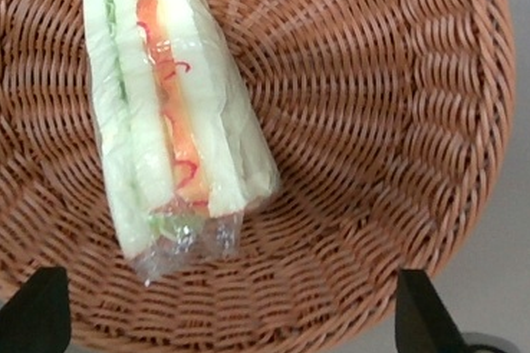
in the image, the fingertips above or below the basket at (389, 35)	Below.
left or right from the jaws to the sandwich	Left.
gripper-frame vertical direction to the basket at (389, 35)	Up.
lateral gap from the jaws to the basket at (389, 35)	Right by 71mm.
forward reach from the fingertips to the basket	139mm.
